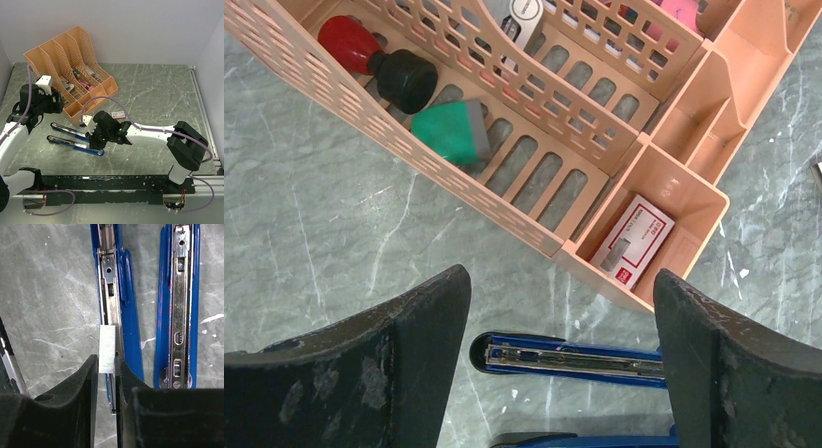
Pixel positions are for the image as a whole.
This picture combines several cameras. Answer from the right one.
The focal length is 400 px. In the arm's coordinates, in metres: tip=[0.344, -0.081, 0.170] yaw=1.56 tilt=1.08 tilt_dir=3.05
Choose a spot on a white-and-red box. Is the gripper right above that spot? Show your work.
White-and-red box: at (633, 238)
Spot straight below the gripper: (537, 288)
Offset right in the picture ≈ 0.071 m
Offset up in the picture ≈ 0.038 m
Picture right, in the arm's axes = (cos(yaw), sin(yaw)) = (cos(1.56), sin(1.56)) = (0.011, 1.000)
Picture up, in the arm's axes = (-sin(yaw), cos(yaw)) = (-1.000, 0.011)
Move = offset right * picture right + offset up * picture up = 0.071 * (0.011, 1.000) + 0.038 * (-1.000, 0.011) = (-0.037, 0.071) m
Target = tip + move = (0.344, -0.081) + (-0.037, 0.071) = (0.307, -0.010) m
Distance to move = sqrt((-0.037)^2 + 0.071^2) = 0.080 m
Lined up (within 0.02 m)? 0.080 >= 0.02, so no
